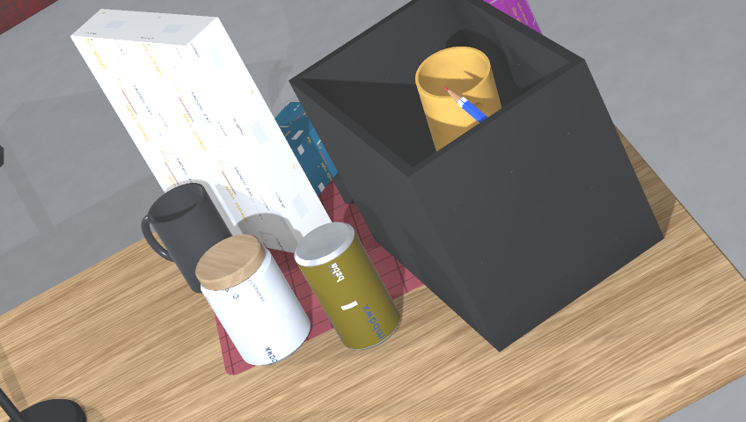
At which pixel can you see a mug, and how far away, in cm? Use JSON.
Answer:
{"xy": [185, 228], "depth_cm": 219.2}

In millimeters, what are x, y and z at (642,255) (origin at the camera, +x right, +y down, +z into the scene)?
(264, 43, 1952)

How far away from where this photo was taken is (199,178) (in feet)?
7.399

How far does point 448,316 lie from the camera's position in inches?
79.15

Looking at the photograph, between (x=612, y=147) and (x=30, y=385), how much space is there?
75.3cm

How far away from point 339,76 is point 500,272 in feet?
1.032

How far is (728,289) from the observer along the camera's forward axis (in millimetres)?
1854

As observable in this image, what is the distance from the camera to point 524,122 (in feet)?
6.053

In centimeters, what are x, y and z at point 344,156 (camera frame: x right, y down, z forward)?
(-2.9, -5.5, 204.3)

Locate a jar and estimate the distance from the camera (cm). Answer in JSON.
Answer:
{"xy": [252, 300], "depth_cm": 202.5}

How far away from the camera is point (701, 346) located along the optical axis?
180.6 centimetres

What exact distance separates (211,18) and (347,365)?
0.395 meters

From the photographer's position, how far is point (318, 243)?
1.984 m

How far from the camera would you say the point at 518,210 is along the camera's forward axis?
6.157 ft

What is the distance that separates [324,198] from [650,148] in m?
1.536

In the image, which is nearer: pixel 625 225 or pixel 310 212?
pixel 625 225

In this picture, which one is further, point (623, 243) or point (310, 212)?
point (310, 212)

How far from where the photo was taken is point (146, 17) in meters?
2.172

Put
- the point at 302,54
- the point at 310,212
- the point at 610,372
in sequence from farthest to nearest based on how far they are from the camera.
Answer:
the point at 302,54 → the point at 310,212 → the point at 610,372
